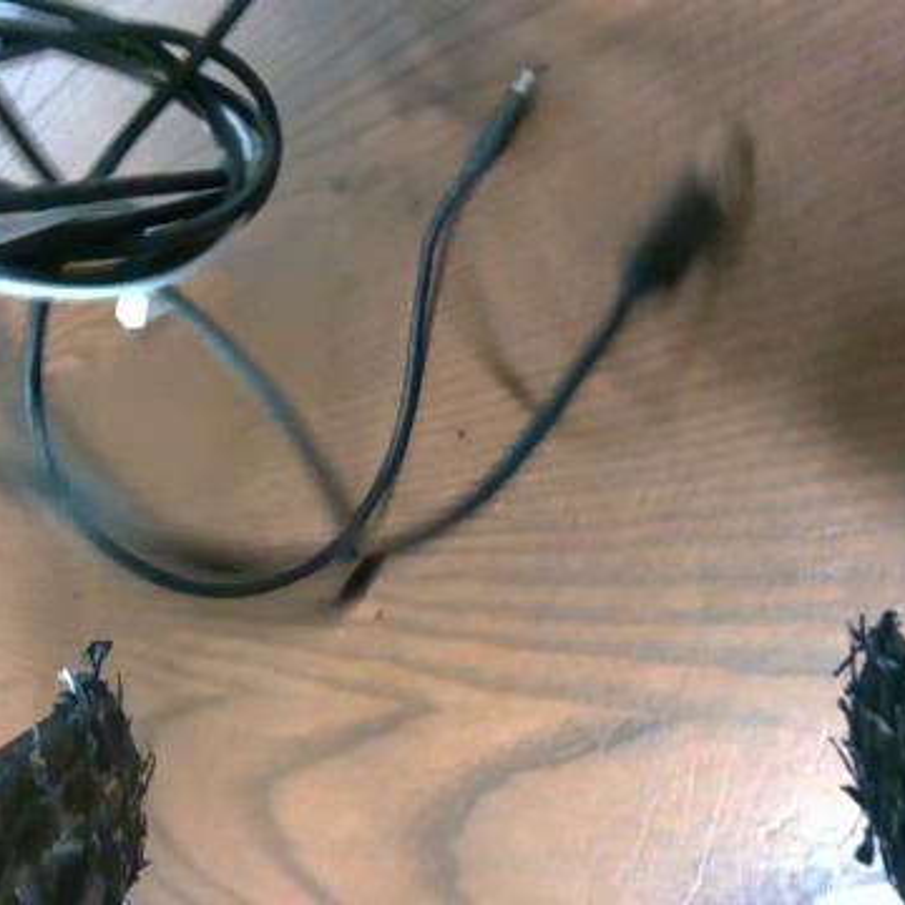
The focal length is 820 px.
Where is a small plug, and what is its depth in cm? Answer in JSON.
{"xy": [702, 217], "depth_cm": 19.6}
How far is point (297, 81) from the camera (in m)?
0.335
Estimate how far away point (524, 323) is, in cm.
23.3
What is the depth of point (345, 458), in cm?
28.5
